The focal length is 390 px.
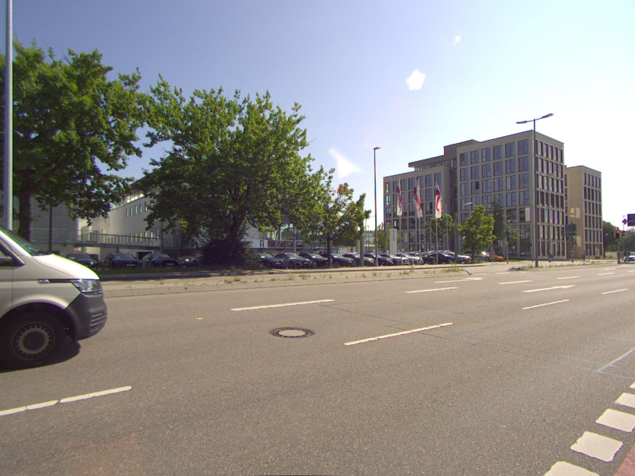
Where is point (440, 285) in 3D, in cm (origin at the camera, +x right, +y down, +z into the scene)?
(418, 156, 1360)

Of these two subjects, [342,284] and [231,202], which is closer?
[342,284]

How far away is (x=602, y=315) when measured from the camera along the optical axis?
28.2 ft

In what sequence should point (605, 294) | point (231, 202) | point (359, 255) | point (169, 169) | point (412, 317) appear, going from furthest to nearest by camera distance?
point (359, 255) > point (231, 202) > point (169, 169) > point (605, 294) > point (412, 317)

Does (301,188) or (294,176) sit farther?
(301,188)

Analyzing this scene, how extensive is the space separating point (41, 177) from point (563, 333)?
2245 cm

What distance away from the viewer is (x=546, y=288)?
13.6m

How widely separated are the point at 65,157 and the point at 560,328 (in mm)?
20935

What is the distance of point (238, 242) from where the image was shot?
27.5 metres

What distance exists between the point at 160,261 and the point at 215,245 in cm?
390

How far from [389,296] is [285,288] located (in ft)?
9.94

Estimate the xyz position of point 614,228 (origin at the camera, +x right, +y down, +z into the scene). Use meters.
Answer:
(29.10, -0.93, 40.08)

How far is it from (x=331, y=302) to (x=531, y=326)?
4144mm

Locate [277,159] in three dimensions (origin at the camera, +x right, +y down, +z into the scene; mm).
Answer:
(-2564, -4785, 24629)

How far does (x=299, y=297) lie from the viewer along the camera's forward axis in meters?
10.1

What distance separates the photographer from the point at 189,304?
8.51 m

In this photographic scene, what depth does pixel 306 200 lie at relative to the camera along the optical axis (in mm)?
28383

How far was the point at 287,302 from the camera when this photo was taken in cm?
920

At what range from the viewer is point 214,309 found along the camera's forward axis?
8.18 m

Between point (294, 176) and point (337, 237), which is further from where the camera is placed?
point (337, 237)

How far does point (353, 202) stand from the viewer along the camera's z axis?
33.1m

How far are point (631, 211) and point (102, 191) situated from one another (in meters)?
70.6

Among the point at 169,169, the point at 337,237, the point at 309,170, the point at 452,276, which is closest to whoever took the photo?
the point at 452,276
